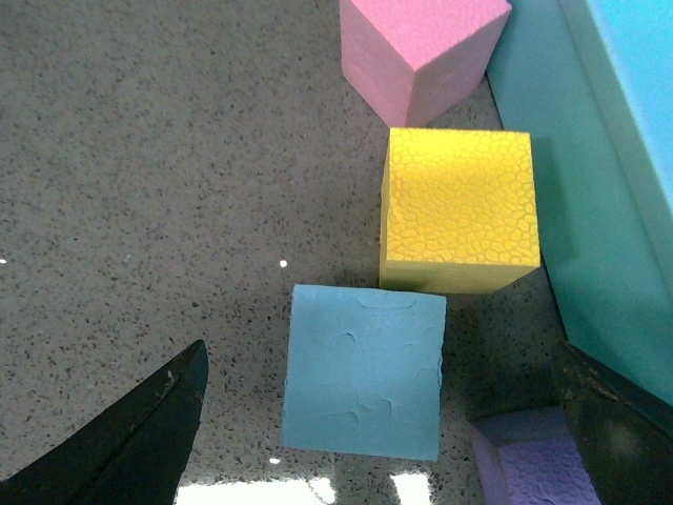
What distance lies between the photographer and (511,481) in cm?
14.1

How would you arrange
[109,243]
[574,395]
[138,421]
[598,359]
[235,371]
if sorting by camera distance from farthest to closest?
[109,243] → [235,371] → [598,359] → [574,395] → [138,421]

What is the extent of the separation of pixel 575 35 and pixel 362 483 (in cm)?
20.6

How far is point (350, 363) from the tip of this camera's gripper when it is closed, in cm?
5.7

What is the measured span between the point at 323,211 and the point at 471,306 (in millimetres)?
93

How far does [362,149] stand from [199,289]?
11.9 cm

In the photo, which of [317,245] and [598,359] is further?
[317,245]

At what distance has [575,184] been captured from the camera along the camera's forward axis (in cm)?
17.3

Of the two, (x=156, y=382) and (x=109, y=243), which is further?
(x=109, y=243)

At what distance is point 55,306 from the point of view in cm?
22.2

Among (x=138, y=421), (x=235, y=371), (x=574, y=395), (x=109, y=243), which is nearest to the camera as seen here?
(x=138, y=421)

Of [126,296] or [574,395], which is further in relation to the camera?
[126,296]

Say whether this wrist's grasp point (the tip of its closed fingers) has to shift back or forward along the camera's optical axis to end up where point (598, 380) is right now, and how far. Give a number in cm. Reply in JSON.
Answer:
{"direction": "back", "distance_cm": 1.7}

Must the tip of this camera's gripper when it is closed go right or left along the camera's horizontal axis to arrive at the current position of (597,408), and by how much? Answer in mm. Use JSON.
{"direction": "right", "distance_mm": 45}

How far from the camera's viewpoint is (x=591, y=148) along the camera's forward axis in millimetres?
157

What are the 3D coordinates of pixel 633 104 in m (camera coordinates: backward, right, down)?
(-0.133, 0.095, -0.049)

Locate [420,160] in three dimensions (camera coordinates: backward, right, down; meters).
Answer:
(-0.167, 0.033, -0.039)

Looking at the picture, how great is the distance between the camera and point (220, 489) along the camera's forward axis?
19.6 centimetres

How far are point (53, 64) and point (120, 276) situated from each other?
15.3 centimetres

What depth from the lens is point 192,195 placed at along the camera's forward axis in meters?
0.236

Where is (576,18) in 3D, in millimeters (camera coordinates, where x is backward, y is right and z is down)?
(-151, 87, -87)

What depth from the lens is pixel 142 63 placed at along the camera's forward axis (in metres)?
0.262

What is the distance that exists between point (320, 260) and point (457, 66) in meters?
0.118

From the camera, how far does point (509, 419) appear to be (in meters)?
0.183

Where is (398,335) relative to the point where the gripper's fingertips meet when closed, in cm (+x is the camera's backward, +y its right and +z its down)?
(-5.7, 1.5, 0.6)

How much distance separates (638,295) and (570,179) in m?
0.056

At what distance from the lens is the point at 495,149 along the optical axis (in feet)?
0.550
